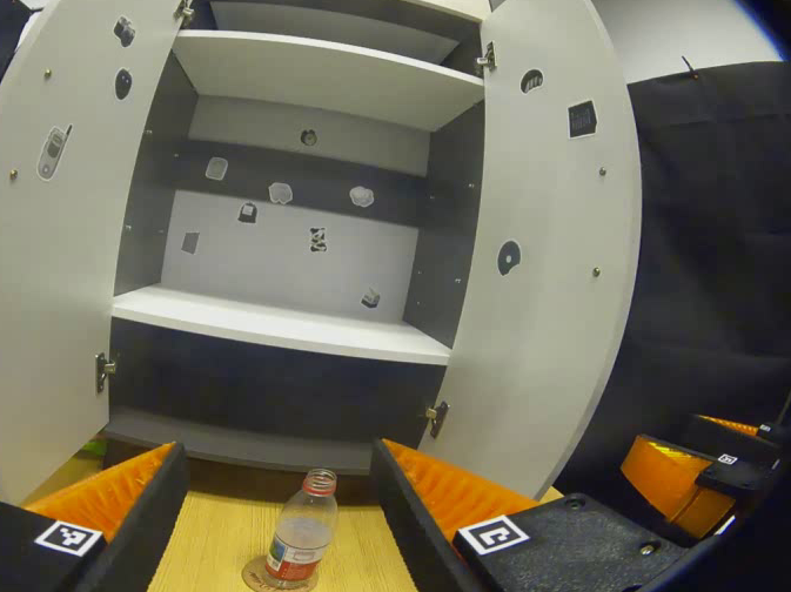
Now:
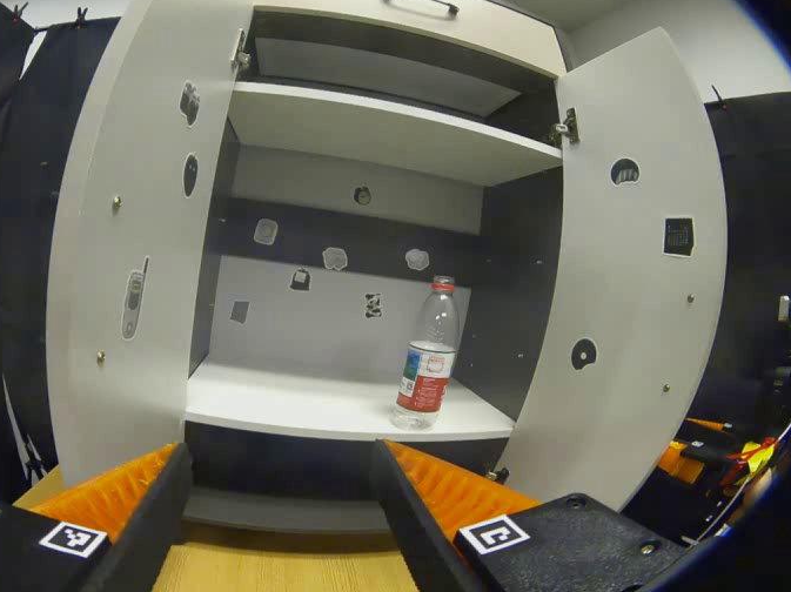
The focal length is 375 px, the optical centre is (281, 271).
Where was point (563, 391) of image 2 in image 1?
[494, 301]
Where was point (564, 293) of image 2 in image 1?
[490, 205]
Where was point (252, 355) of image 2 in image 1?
[200, 283]
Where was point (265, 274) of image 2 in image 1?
[215, 207]
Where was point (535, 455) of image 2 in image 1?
[473, 378]
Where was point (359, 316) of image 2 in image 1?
[304, 250]
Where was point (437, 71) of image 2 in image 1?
[374, 23]
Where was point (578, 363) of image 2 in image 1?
[505, 268]
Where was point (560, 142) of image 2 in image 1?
[482, 73]
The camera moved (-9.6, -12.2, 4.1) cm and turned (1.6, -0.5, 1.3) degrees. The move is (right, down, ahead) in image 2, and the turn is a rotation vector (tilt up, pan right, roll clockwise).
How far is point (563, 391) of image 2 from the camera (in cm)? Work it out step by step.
Same point in image 1: (494, 301)
Lens distortion: too large to triangulate
Depth ≈ 34.5 cm
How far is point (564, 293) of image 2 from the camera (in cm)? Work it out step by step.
Same point in image 1: (490, 205)
Lens distortion: too large to triangulate
Depth ≈ 38.7 cm
